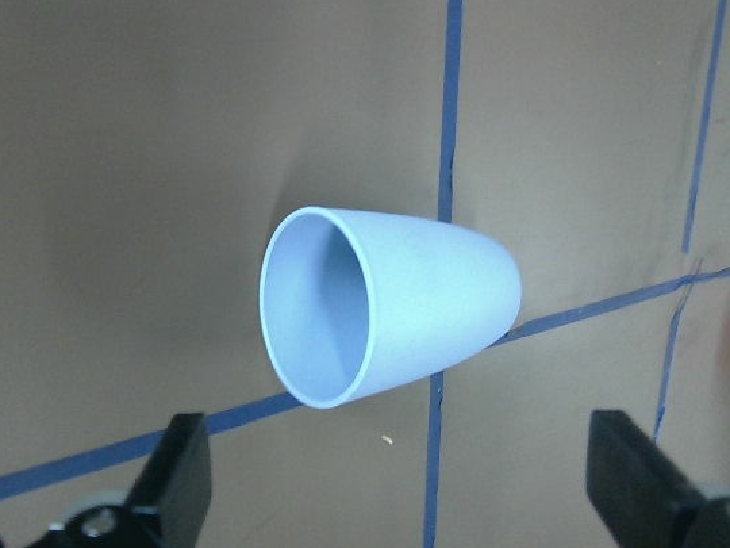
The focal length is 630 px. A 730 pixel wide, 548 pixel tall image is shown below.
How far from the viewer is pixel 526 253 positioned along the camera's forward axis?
38.0 centimetres

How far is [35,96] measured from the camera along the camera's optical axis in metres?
0.217

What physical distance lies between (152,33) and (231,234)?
0.278 ft

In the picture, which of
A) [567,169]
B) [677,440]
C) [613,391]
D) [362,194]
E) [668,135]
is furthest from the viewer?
[677,440]

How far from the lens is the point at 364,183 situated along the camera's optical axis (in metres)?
0.303

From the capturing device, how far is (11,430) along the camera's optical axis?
23.7 cm

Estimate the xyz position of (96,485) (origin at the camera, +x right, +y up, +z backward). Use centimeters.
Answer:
(-11.2, -8.8, -26.1)

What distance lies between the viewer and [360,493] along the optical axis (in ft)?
1.141

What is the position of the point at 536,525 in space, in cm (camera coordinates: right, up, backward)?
(12.2, -18.0, -45.4)

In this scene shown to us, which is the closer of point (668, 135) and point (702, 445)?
point (668, 135)

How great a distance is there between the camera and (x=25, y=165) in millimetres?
220

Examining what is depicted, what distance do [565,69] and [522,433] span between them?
229 millimetres

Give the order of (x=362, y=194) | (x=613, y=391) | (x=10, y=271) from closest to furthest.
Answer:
(x=10, y=271)
(x=362, y=194)
(x=613, y=391)

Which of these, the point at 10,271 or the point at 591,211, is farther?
the point at 591,211

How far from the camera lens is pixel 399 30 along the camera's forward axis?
11.60 inches

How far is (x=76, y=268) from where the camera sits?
237 millimetres

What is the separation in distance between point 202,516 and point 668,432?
49.7 centimetres

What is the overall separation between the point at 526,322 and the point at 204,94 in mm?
241

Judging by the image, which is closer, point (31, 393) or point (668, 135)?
point (31, 393)

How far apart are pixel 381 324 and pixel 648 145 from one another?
0.290 metres

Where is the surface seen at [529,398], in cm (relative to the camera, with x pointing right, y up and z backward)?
(10.7, -8.1, -41.5)

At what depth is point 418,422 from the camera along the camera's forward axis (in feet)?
1.184

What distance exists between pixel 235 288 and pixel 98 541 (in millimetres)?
187
